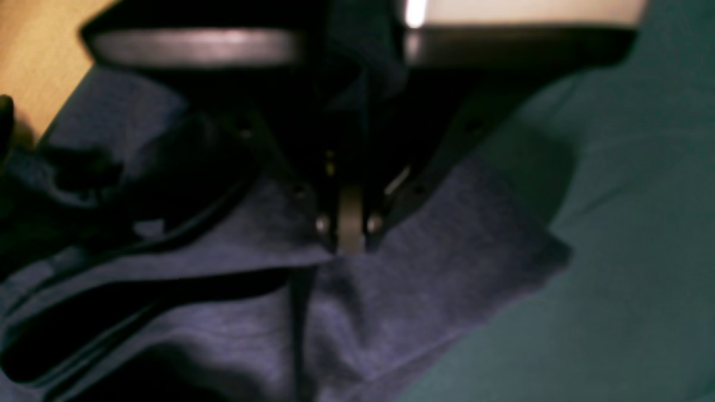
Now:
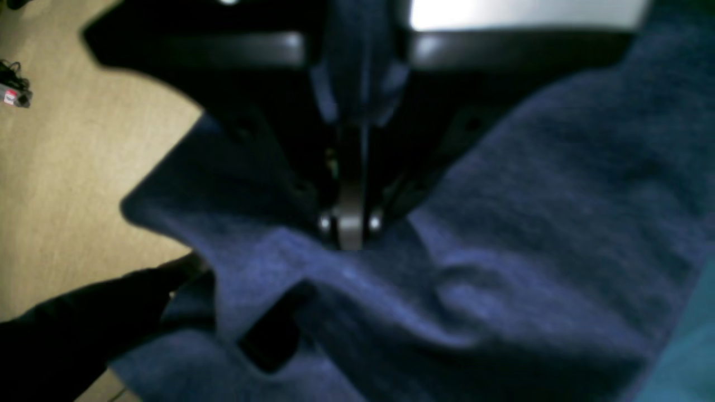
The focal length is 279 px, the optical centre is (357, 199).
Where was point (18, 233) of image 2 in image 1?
out of view
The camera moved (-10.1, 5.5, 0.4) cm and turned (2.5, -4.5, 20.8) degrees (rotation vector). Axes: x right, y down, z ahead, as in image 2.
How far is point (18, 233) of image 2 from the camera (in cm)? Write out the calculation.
Same point in image 1: out of view, so can't triangulate
Estimated depth ≈ 122.1 cm
